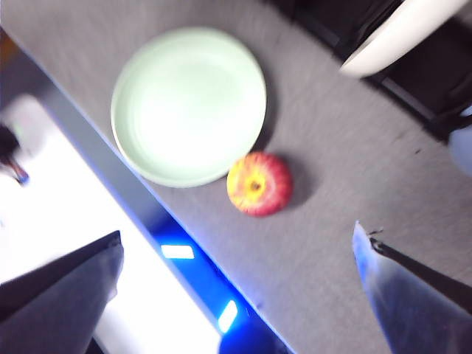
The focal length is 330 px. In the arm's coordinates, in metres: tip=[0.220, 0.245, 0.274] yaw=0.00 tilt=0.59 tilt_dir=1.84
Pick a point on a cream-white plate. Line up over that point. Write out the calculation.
Cream-white plate: at (397, 33)
Where the gripper would land: (279, 242)
Gap right in the picture ~ 0.098 m
Gap up in the picture ~ 0.153 m
Picture right, in the arm's axes = (cos(yaw), sin(yaw)) = (cos(0.00), sin(0.00)) = (1.000, 0.000)
Picture up, in the arm's axes = (-sin(yaw), cos(yaw)) = (0.000, 1.000)
Move = gap right * picture right + gap up * picture up = 0.098 * (1.000, 0.000) + 0.153 * (0.000, 1.000) = (0.098, 0.153) m
Target = tip + move = (0.220, 0.245) + (0.098, 0.153) = (0.318, 0.398) m
Distance to move = sqrt(0.098**2 + 0.153**2) = 0.182 m
Lined up before the move (within 0.02 m)? 0.182 >= 0.02, so no
